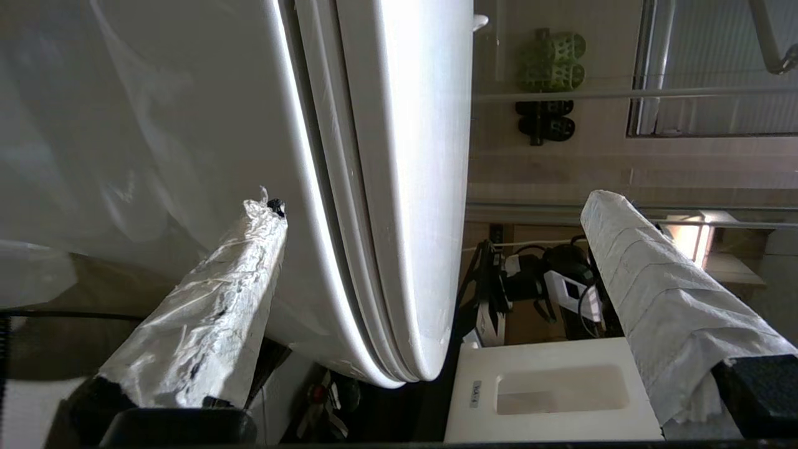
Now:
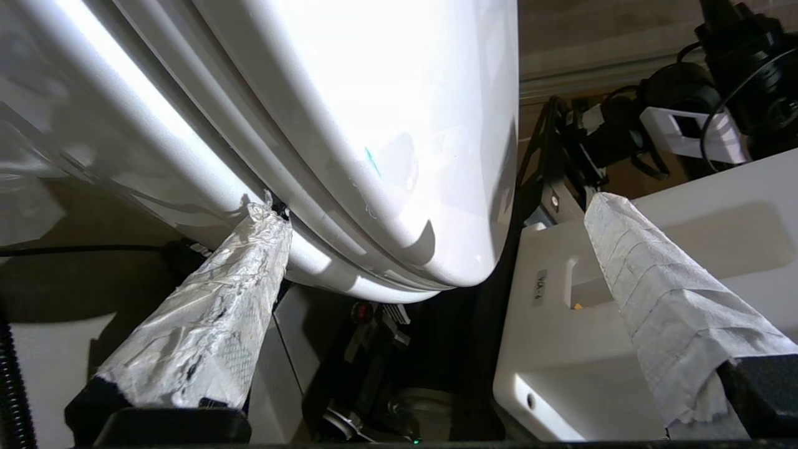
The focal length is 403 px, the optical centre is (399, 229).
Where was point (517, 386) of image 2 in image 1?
out of view
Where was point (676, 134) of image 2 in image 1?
[564, 294]
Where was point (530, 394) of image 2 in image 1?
out of view
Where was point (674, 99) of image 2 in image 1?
[566, 270]
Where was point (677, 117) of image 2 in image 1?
[567, 282]
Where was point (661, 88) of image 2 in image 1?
[559, 258]
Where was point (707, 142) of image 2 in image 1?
[582, 304]
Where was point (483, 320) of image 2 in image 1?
[425, 422]
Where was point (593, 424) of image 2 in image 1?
out of view
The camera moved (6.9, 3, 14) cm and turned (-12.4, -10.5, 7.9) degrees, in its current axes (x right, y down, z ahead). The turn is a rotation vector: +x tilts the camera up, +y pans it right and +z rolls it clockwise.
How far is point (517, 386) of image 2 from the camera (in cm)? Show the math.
Same point in image 1: out of view, so can't triangulate
Estimated depth ≈ 29.0 cm
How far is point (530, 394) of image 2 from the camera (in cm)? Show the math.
Same point in image 1: out of view, so can't triangulate
Estimated depth ≈ 29.8 cm
